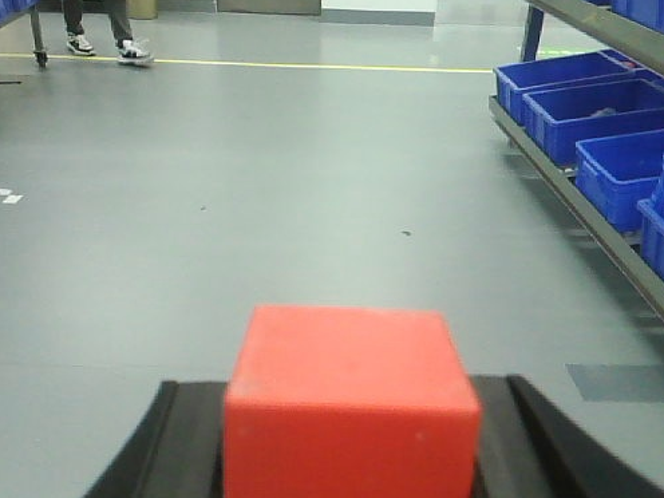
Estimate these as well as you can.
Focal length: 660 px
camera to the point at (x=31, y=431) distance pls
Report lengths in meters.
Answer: around 1.42 m
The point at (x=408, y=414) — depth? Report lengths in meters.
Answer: around 0.08 m
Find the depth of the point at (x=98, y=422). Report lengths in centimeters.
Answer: around 145 cm
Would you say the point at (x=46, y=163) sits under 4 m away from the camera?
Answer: yep
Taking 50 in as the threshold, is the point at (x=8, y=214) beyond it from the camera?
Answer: yep
